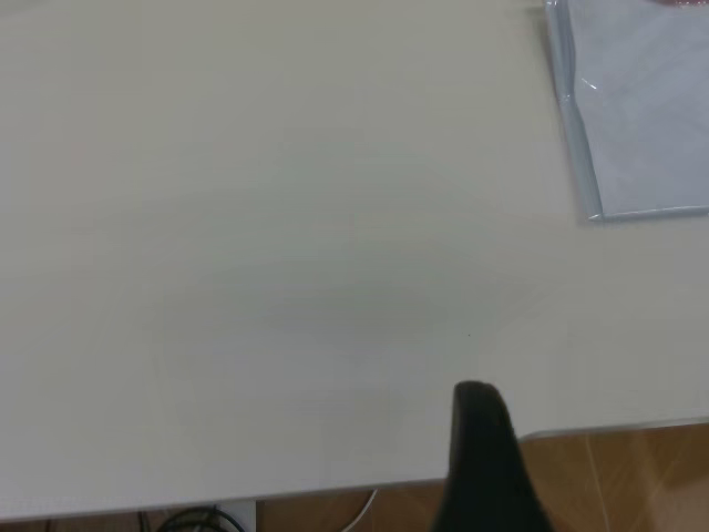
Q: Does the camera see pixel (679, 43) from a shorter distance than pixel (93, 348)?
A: no
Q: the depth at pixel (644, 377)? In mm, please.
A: 470 millimeters
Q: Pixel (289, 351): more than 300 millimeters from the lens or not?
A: yes
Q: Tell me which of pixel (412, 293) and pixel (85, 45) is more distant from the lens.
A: pixel (85, 45)
